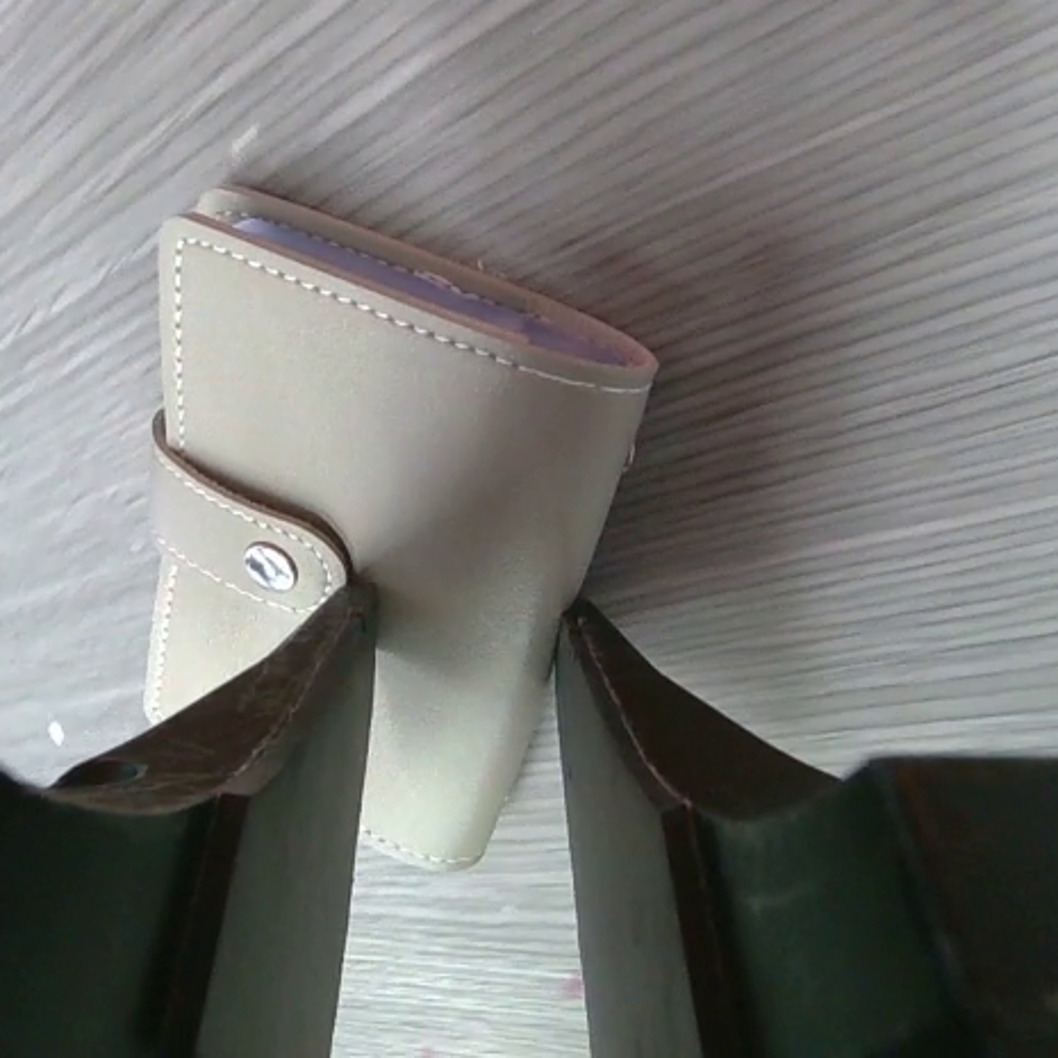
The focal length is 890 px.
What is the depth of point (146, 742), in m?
0.084
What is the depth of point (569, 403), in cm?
12.1
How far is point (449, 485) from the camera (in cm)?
13.2
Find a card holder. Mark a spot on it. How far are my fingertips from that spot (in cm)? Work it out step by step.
Where the fingertips would meet: pixel (464, 618), depth ≈ 14.9 cm
Card holder: pixel (394, 419), depth ≈ 13.1 cm
Forward = object depth - fingertip depth = 13.1 - 14.9 = -1.8 cm
Right of the fingertips ≈ -1.0 cm
Down from the fingertips ≈ -3.1 cm
Total distance = √(forward² + right² + down²) = √((-1.8)² + (-1.0)² + (-3.1)²) = 3.7 cm
